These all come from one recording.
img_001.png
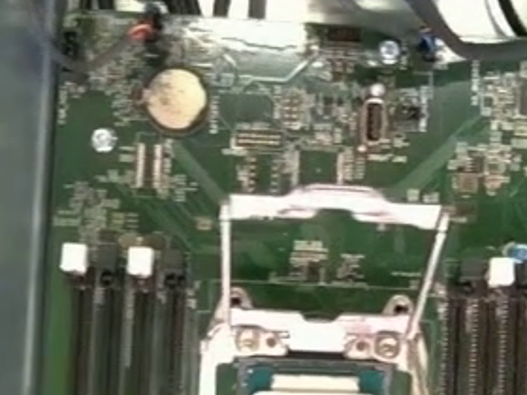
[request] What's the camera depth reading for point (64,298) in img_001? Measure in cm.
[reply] 24.8
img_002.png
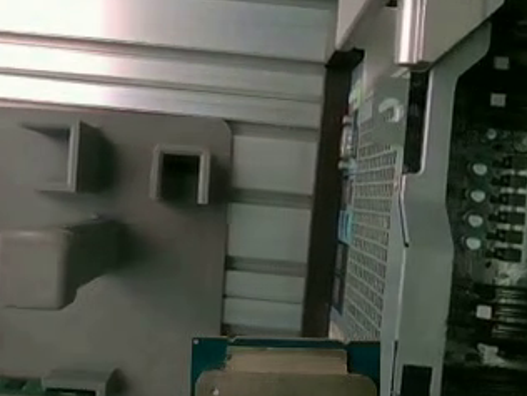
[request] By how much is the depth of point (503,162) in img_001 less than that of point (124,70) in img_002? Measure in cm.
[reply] 13.4
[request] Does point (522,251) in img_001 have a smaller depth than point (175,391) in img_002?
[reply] Yes.
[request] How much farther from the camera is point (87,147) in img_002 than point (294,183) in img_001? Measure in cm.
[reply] 10.4
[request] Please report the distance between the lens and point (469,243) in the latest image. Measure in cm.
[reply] 36.8
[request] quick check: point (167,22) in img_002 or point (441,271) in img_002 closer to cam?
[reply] point (441,271) in img_002
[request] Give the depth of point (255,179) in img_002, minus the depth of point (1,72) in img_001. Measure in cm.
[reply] 17.9
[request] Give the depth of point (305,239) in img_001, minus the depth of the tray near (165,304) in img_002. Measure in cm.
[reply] -13.1
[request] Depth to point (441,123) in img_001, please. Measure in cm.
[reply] 25.6
